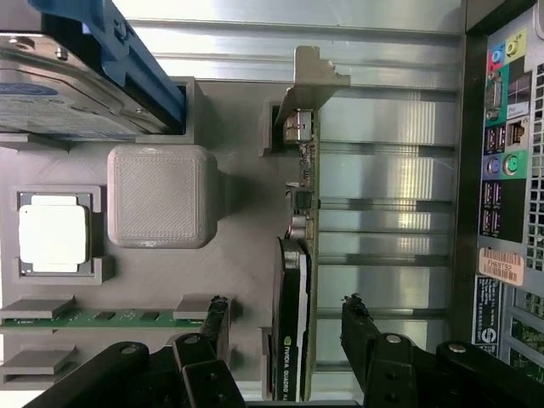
What width must the gripper clear to close on the grey block seen at (x=162, y=195) in m? Roughly is fine.

around 0.03 meters

So how far is the grey block seen at (x=162, y=195) from the gpu seen at (x=302, y=213) in m? Roughly is fine.

around 0.09 meters

Of the grey block seen at (x=162, y=195) and the gpu seen at (x=302, y=213), which sits deeper in the scene?

the gpu

